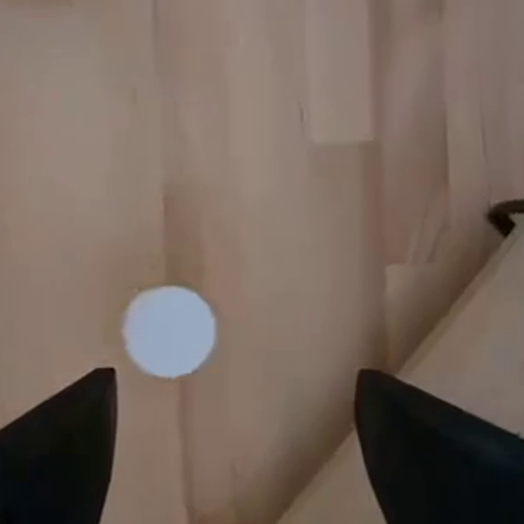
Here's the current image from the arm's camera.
I need the width of the white cap. Measure in mm. A rough figure will do.
=> 45
Work out how far the white cap is from the camera's viewpoint. Measure in mm. A rough figure will do.
=> 268
